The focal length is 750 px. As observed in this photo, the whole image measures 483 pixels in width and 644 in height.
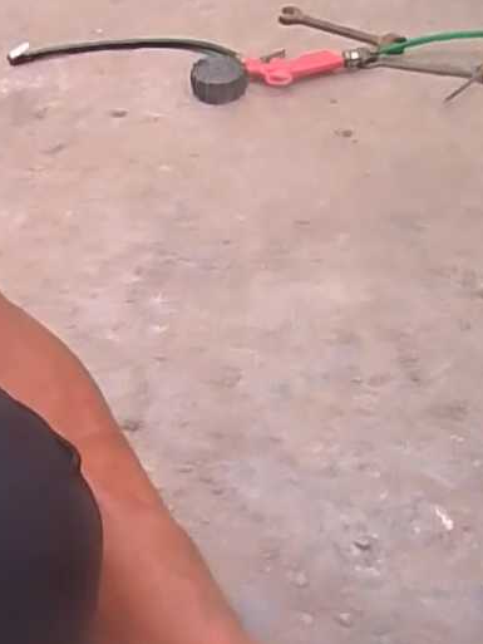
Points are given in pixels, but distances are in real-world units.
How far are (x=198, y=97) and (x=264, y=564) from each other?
63.3 cm

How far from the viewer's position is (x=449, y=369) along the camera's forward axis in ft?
2.257

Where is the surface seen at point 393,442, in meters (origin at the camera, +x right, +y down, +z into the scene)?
(0.130, 0.103, 0.644)

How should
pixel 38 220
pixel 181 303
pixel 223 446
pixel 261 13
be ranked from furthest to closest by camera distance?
pixel 261 13, pixel 38 220, pixel 181 303, pixel 223 446

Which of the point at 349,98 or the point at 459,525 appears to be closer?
the point at 459,525

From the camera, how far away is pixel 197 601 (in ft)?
1.041

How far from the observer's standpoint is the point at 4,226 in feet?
2.794

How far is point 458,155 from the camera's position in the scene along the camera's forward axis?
2.958ft

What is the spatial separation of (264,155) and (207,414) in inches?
14.88

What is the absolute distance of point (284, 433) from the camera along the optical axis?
25.78 inches

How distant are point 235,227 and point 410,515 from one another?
37.0 cm

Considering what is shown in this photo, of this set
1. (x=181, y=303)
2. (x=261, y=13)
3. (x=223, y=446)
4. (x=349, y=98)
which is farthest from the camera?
(x=261, y=13)

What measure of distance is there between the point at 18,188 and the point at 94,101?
7.49 inches

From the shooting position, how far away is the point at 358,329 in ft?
2.369

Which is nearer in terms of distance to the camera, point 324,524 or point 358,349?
point 324,524

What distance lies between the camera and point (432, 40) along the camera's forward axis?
40.61 inches

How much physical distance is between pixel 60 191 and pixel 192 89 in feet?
0.779

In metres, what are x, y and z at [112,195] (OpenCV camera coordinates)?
(-0.153, -0.151, 0.885)

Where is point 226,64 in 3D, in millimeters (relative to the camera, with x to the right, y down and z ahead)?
(-20, -348, 990)

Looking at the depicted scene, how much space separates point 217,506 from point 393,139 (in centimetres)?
52.3

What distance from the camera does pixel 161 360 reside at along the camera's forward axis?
717mm

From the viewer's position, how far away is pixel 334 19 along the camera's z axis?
3.694 ft
